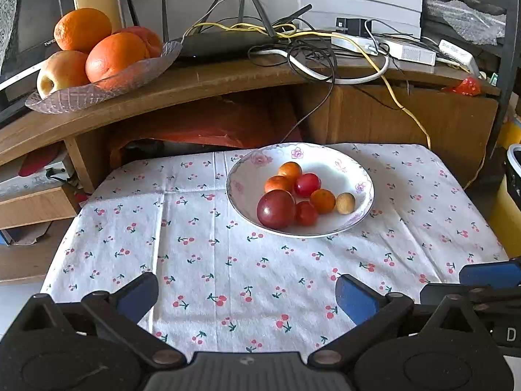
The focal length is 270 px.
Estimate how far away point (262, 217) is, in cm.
27.7
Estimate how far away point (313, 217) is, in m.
0.296
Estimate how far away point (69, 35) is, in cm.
25.4
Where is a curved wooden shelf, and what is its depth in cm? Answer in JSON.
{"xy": [208, 79], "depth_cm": 31.8}
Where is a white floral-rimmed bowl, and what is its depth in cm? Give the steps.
Position in the image: (245, 174)
Edge pixels: (226, 188), (374, 192)
Size in the image = √((374 - 226)² + (192 - 188)²) = 148 px
Actual size ≈ 17.9 cm
Depth = focal length × actual size / size in the image = 270 × 17.9 / 148 = 32.7 cm
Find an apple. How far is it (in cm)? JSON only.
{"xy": [62, 72], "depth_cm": 25.3}
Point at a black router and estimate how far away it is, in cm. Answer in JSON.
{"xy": [223, 44], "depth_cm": 40.4}
